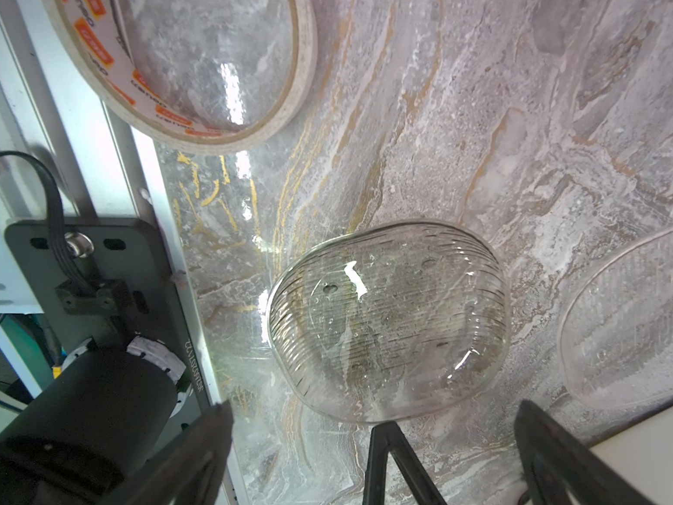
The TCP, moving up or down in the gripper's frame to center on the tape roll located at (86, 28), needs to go 10.8 centimeters up.
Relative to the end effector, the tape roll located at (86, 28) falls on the left.
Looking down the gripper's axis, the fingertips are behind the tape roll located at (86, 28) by 7.0 centimeters.
